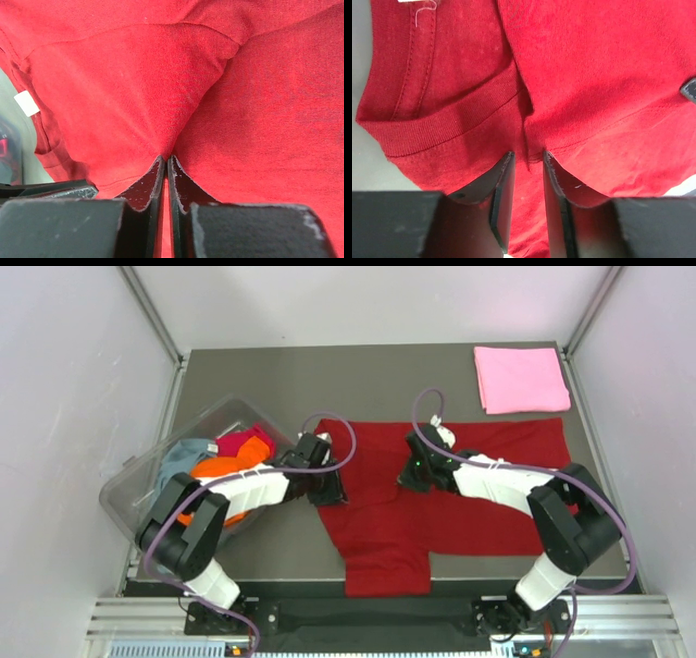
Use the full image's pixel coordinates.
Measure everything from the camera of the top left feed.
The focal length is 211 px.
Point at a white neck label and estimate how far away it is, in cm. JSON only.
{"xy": [27, 103], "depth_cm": 23.7}
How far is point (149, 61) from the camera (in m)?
0.138
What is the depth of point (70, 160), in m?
0.249
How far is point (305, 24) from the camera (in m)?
0.104
